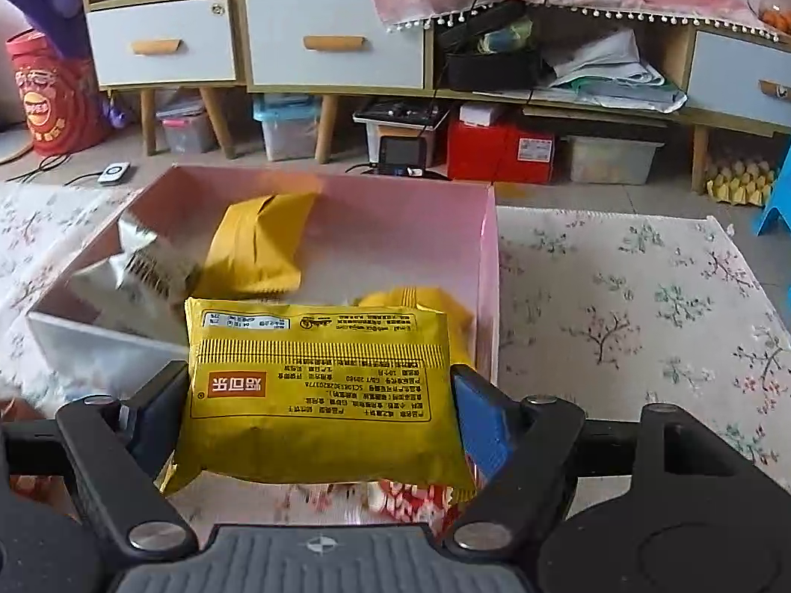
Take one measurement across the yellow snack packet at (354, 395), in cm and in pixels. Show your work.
Actual size ≈ 6.0 cm
Opposite edges: (187, 395), (452, 395)
Size in pixels = 452 − 187 = 265 px
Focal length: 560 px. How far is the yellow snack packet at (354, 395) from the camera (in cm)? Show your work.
Distance from the camera = focal length × actual size / size in pixels = 560 × 6.0 / 265 = 12.7 cm
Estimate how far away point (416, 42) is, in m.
1.025
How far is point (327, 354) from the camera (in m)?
0.128
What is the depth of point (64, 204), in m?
0.493
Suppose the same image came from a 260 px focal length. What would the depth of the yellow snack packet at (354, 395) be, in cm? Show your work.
Distance from the camera = focal length × actual size / size in pixels = 260 × 6.0 / 265 = 5.9 cm
